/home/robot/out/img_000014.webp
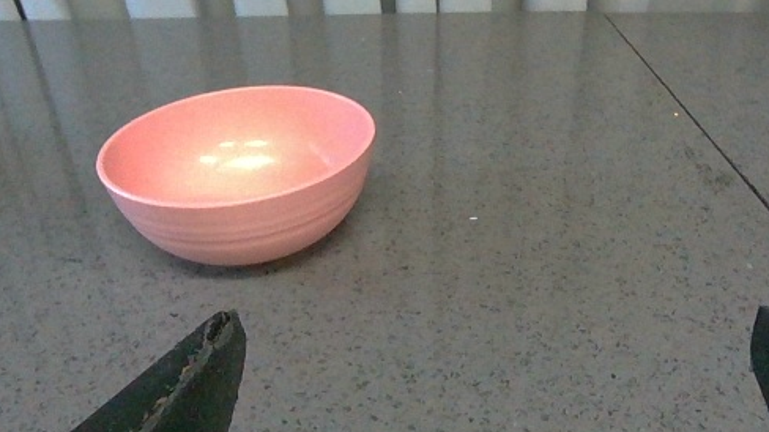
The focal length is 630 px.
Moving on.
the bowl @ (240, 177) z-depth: 37.7 cm.
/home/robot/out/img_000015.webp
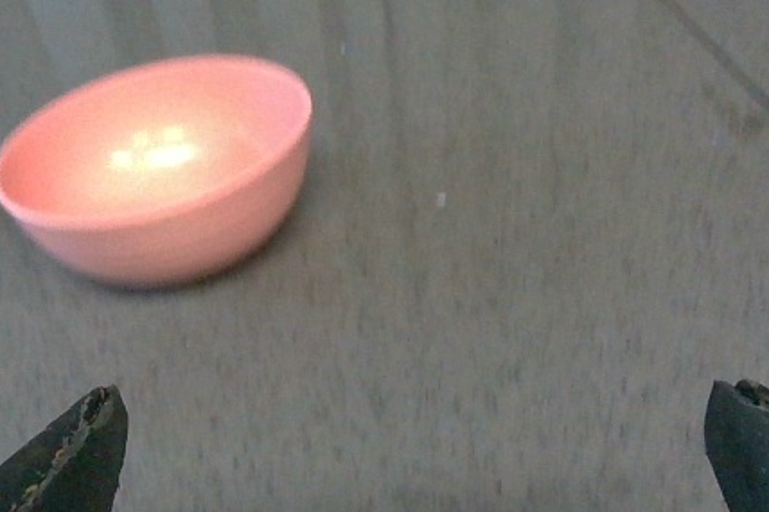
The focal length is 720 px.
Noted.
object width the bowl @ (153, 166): 11.7 cm.
